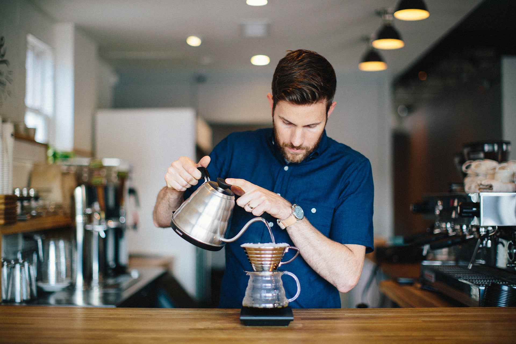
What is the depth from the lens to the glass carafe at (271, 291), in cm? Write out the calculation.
Opposite edges: (245, 290), (300, 289)
True span parallel to the image plane ≈ 13.5 cm
Span in pixels = √((300 - 245)² + (290 - 289)²) = 55 px
Focal length ≈ 420 px
Distance from the camera = focal length × true span / span in pixels = 420 × 13.5 / 55 = 103.1 cm
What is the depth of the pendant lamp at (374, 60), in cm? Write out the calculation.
Opposite edges: (358, 65), (387, 65)
True span parallel to the image plane ≈ 24.2 cm
Span in pixels = 387 - 358 = 29 px
Distance from the camera = focal length × true span / span in pixels = 420 × 24.2 / 29 = 350.5 cm
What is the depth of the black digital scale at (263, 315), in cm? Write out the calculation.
Opposite edges: (239, 315), (293, 315)
True span parallel to the image plane ≈ 13.0 cm
Span in pixels = 293 - 239 = 54 px
Distance from the camera = focal length × true span / span in pixels = 420 × 13.0 / 54 = 101.1 cm
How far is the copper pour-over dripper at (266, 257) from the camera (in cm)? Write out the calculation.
Opposite edges: (244, 252), (299, 250)
True span parallel to the image plane ≈ 13.0 cm
Span in pixels = √((299 - 244)² + (252 - 250)²) = 55 px
Distance from the camera = focal length × true span / span in pixels = 420 × 13.0 / 55 = 99.3 cm
